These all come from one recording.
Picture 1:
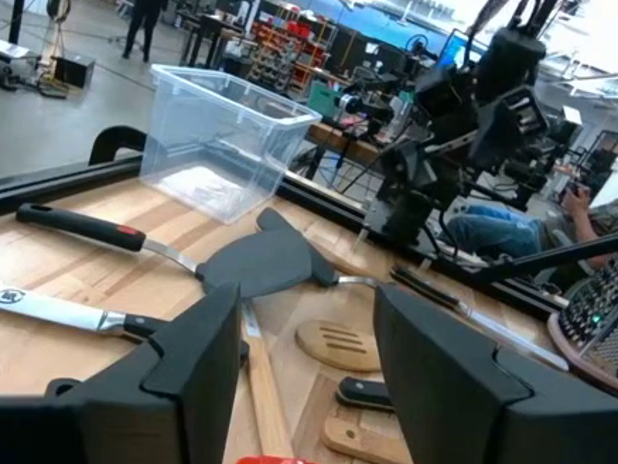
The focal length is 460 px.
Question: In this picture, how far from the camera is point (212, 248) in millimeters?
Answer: 520 mm

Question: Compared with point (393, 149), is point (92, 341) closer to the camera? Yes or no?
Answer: Yes

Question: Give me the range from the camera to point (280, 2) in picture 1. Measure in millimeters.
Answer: 4371 mm

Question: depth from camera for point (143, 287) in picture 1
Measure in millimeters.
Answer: 385 mm

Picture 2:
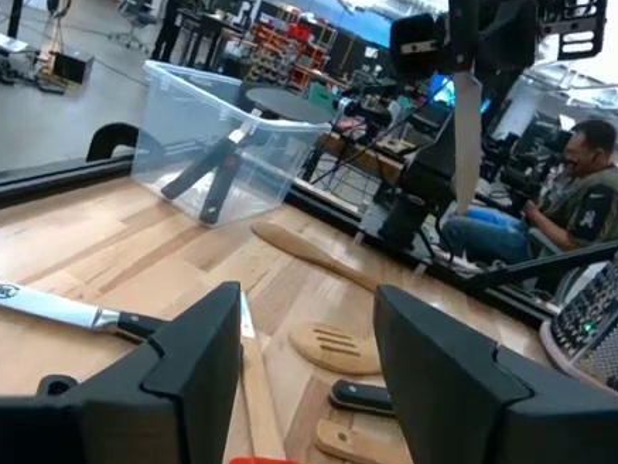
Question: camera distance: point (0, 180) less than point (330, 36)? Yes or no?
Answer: Yes

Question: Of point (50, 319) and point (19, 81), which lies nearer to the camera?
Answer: Point (50, 319)

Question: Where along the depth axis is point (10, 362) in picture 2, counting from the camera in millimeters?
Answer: 257 mm

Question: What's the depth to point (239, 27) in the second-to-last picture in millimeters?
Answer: 4078 mm

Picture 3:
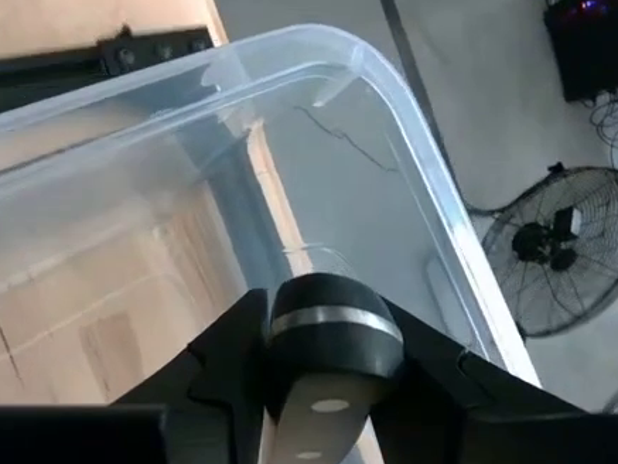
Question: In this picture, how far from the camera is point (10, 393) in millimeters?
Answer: 192 mm

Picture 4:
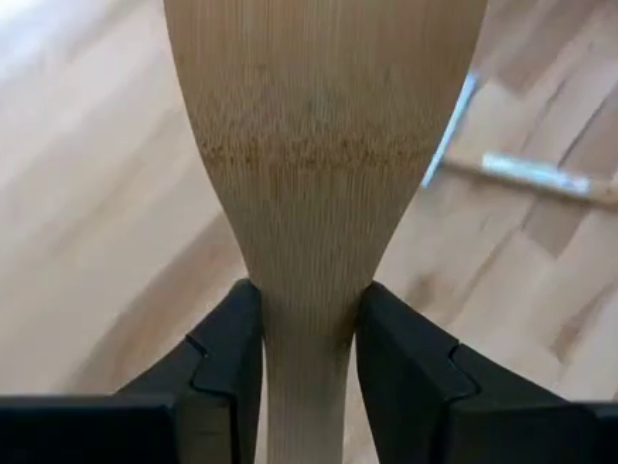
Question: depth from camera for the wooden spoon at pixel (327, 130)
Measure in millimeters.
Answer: 84 mm

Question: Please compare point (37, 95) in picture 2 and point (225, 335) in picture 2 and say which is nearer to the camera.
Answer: Point (225, 335) in picture 2

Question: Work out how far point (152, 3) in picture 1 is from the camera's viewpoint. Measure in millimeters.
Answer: 4168 mm

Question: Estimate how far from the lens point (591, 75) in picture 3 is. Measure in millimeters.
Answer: 2208 mm

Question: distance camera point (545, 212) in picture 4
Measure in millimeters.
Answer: 388 mm

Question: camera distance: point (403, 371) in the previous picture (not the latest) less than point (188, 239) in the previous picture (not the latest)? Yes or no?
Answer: Yes

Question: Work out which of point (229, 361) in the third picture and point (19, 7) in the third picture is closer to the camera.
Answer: Point (229, 361) in the third picture

